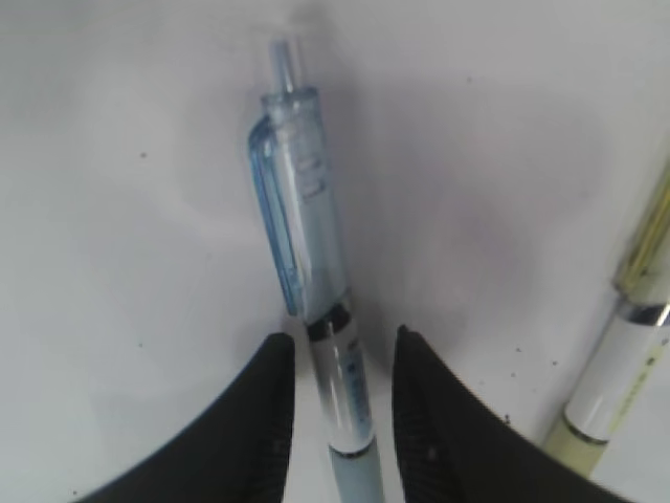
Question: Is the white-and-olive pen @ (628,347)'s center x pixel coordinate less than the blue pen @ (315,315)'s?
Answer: No.

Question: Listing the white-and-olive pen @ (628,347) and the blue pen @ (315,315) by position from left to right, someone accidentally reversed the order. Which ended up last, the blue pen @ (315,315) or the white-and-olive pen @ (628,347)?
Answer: The blue pen.

